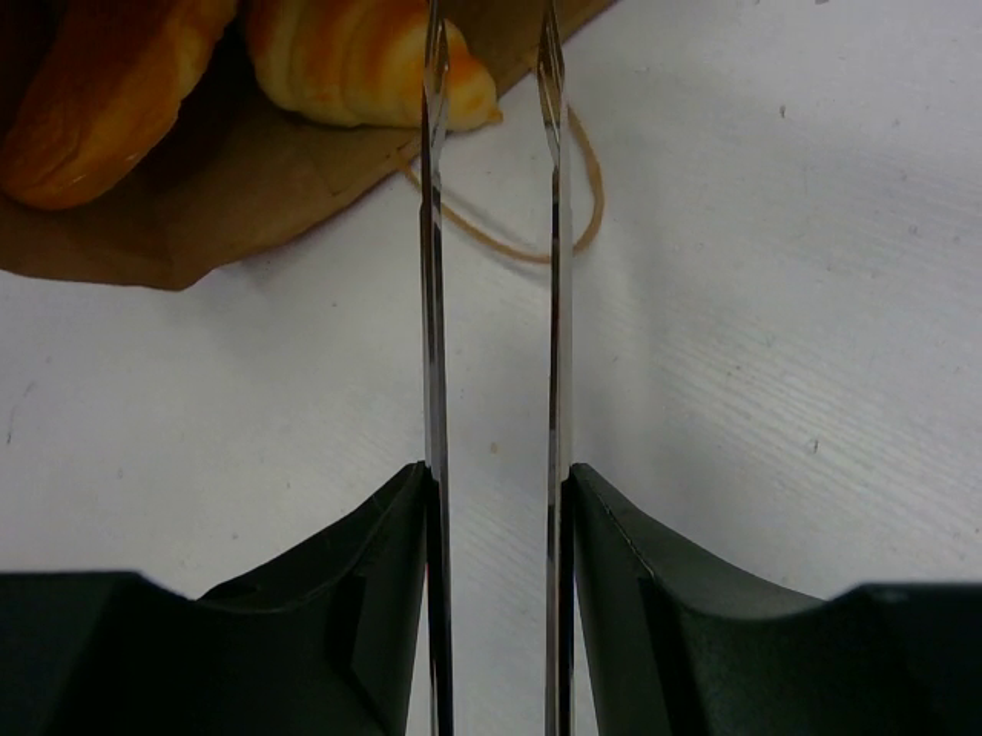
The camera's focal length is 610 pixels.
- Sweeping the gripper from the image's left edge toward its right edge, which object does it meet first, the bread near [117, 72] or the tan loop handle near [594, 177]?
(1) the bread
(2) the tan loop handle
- 1
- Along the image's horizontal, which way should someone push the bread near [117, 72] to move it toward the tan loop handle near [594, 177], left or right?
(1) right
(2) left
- 1
